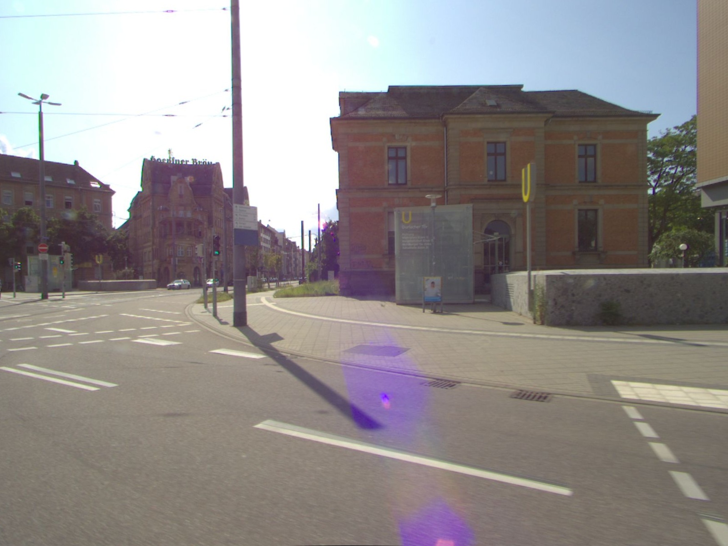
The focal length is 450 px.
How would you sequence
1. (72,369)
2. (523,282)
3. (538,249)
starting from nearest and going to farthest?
(72,369) → (523,282) → (538,249)

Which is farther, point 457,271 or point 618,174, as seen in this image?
point 618,174

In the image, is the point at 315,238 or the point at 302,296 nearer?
the point at 302,296

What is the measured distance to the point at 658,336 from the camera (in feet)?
33.6

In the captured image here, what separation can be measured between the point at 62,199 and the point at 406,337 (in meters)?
76.5

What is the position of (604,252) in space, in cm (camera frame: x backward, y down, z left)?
(-2917, -123, -1529)

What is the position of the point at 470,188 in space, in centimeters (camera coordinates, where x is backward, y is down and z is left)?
(-2827, -505, -661)

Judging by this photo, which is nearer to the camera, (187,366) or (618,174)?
(187,366)

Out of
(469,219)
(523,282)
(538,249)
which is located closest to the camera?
(523,282)

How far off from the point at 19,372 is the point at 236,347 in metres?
4.17

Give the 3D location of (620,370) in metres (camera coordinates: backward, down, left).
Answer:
(-7.40, 1.53, -4.15)

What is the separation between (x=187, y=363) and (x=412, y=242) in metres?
13.4

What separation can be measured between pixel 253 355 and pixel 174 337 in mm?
3643

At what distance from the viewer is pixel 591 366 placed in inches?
303

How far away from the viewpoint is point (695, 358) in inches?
318

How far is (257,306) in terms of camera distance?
21.5 meters

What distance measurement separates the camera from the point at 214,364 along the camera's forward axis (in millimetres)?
8055

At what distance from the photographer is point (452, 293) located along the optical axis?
65.5ft

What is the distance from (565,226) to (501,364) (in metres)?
24.2

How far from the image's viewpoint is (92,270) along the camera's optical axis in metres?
71.5

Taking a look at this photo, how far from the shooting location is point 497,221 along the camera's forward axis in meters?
28.7

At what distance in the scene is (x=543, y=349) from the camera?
9.26m

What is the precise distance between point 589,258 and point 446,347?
23.7 m
